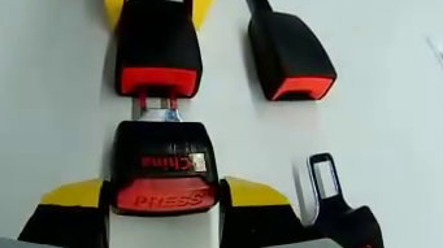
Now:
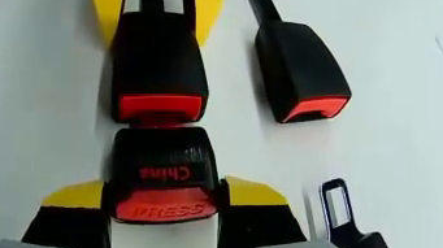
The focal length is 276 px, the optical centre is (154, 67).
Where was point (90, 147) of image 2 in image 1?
[93, 116]
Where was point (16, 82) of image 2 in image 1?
[26, 59]
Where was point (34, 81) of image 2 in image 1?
[43, 58]
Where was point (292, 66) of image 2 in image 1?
[280, 49]
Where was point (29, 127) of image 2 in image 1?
[36, 99]
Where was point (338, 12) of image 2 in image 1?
[329, 9]
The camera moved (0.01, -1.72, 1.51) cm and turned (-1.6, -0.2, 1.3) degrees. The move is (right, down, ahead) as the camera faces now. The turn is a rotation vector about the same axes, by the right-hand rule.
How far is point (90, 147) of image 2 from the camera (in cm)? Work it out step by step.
In image 1: (93, 116)
Lens distortion: small
Without the rotation = (93, 116) rotated by (1.6, 0.2, -1.3) degrees = (95, 109)
Parallax in y = 109 - 147 = -38 px
Pixels from centre = 109 - 67 = 42 px
Depth = (focal length * move down - pixels from centre * move ahead) / parallax = (276 * (-1.72) - 42 * 1.51) / (-38) = (-474.72 - 63.42) / (-38) = -538.14 / (-38) = 14.2 cm
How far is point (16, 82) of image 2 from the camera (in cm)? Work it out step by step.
In image 1: (26, 59)
Lens distortion: too large to triangulate
Depth ~ 15.5 cm
